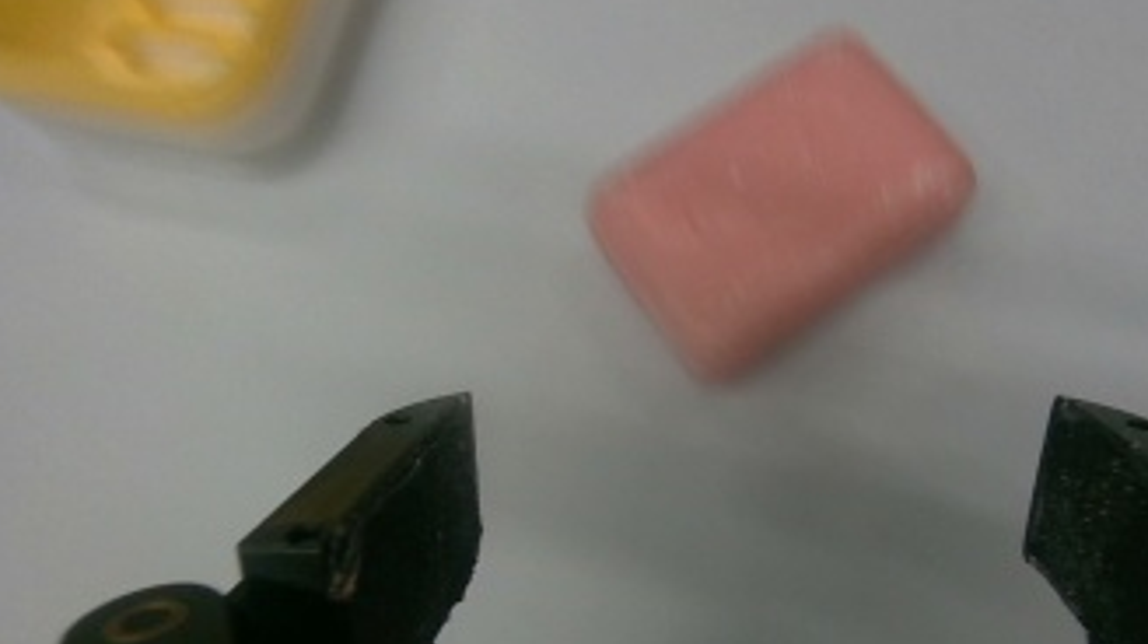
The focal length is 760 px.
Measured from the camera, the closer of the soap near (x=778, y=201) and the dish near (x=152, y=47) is the soap.
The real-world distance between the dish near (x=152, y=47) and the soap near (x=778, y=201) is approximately 19.3 cm.
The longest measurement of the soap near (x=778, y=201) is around 8.0 cm.
